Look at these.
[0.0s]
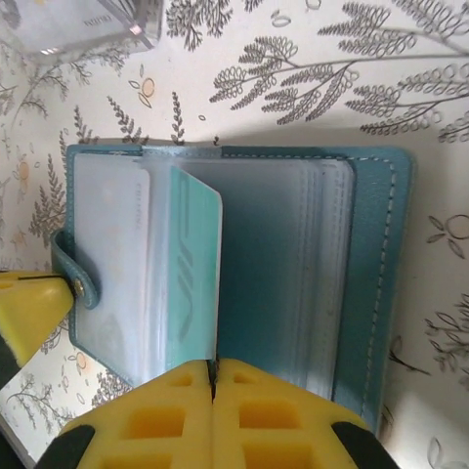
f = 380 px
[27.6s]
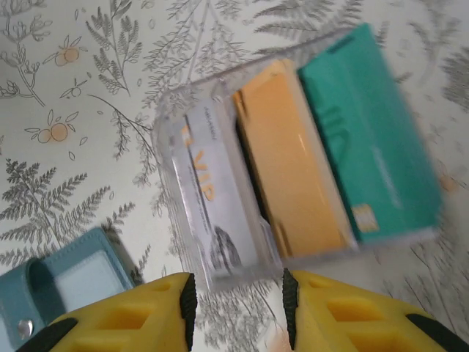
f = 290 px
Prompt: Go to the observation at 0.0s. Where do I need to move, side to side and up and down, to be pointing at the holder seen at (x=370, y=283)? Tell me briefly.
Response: About 1.5 inches right and 0.8 inches up.

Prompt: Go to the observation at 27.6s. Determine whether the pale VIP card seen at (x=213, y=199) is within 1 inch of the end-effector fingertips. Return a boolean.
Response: false

